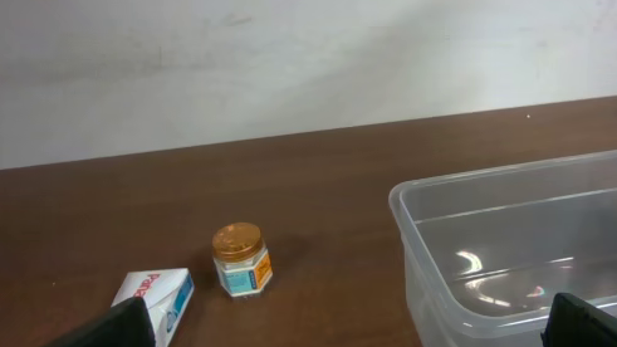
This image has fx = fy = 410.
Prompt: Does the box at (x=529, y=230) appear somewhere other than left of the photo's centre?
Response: Yes.

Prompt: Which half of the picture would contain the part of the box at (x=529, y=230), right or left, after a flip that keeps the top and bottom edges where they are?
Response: Left.

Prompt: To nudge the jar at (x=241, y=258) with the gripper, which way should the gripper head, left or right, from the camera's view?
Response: Left.

